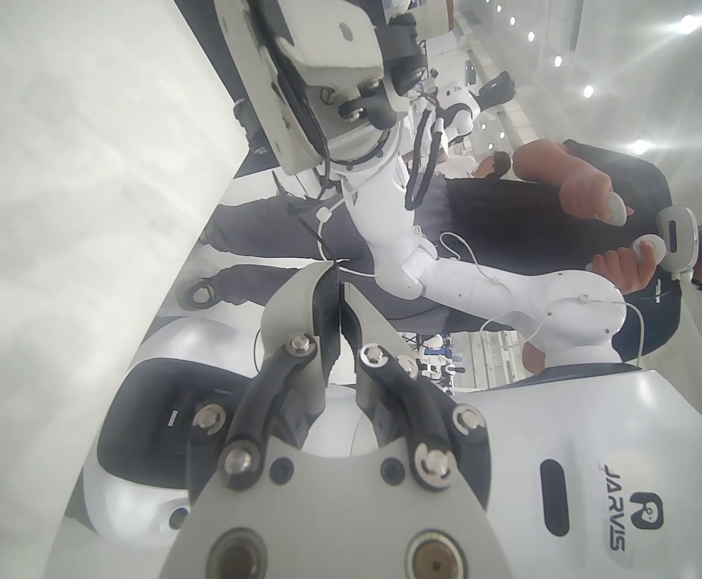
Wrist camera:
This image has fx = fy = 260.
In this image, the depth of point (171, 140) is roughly 32.4 centimeters.
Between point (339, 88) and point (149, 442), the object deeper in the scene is point (149, 442).
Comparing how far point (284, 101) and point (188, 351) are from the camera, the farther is point (188, 351).
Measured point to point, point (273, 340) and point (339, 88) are 9.2 centimeters apart.
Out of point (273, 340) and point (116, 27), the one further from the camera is point (116, 27).
